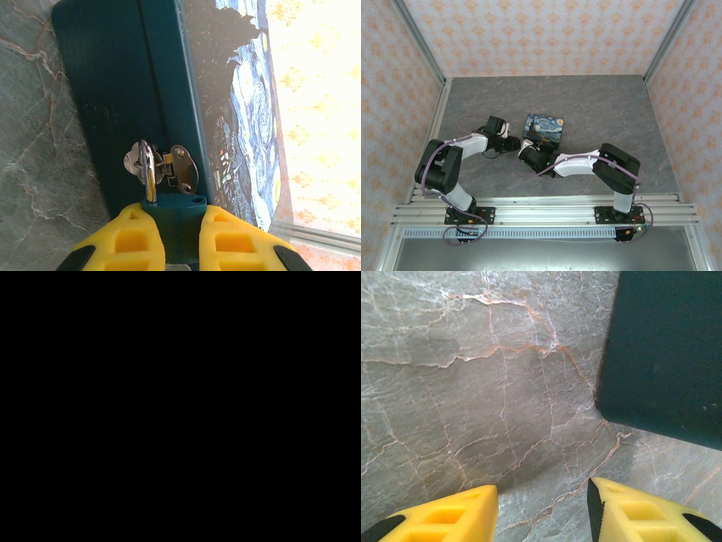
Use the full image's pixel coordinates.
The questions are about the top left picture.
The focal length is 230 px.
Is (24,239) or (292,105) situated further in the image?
(292,105)

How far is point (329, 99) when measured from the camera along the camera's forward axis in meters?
0.485

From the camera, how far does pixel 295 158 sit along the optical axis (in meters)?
0.600

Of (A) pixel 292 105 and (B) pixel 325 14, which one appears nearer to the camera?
(B) pixel 325 14

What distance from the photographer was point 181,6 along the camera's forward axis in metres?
0.079

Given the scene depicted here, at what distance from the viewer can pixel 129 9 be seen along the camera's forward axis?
3.40 inches

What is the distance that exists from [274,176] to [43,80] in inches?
6.81

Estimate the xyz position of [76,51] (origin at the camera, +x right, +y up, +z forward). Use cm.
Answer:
(-5.0, 4.1, 11.1)

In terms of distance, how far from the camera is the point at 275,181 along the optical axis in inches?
7.53

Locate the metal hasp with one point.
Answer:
[179,167]

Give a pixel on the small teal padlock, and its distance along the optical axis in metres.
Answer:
(176, 229), 0.082 metres

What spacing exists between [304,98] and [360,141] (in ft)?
0.500

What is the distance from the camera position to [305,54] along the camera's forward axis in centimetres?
46.2

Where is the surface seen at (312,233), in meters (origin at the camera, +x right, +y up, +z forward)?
(0.400, -0.296, 0.690)

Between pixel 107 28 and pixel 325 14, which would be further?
pixel 325 14

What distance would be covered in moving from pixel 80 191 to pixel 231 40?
0.372ft

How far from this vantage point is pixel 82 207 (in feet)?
0.428

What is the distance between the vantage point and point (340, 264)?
61.9 centimetres

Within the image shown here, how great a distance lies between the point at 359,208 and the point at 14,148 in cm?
74.4
